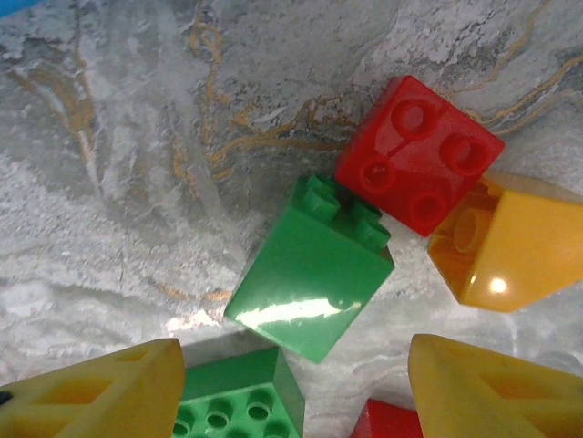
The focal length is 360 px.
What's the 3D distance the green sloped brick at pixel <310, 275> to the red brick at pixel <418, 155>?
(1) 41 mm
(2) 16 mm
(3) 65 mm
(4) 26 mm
1

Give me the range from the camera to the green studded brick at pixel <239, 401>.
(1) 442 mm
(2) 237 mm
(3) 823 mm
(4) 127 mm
4

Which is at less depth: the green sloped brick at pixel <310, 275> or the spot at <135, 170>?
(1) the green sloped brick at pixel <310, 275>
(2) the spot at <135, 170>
1

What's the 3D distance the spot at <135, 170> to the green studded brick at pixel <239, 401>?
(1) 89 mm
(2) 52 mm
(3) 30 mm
1

